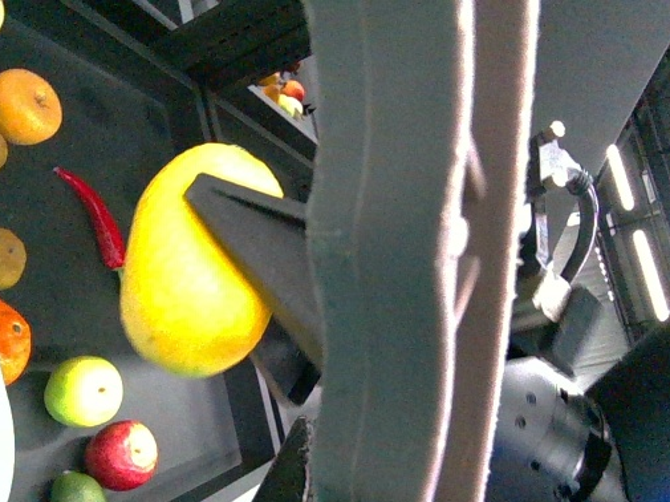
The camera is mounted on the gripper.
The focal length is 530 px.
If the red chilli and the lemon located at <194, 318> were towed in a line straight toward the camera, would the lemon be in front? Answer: Yes.
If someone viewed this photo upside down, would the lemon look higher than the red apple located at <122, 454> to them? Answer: No.
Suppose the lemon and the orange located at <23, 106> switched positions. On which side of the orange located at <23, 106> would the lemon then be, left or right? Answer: Left.
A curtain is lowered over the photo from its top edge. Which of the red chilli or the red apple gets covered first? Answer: The red chilli.
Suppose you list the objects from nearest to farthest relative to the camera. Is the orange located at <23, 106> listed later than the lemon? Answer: Yes.
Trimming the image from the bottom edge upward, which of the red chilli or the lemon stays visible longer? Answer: The red chilli.
